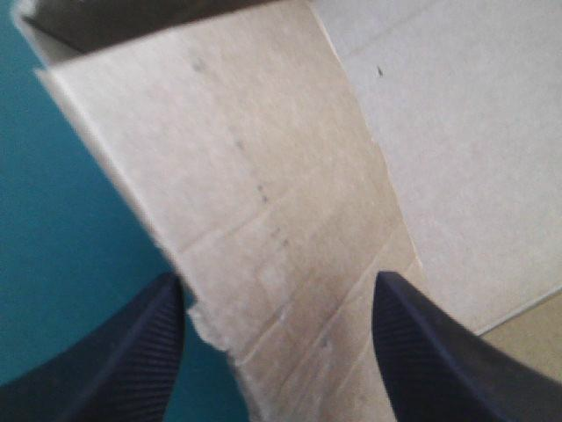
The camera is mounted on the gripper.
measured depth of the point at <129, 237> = 20.8 centimetres.
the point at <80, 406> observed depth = 6.1 centimetres.
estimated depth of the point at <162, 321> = 9.8 centimetres.
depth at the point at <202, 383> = 22.0 centimetres.
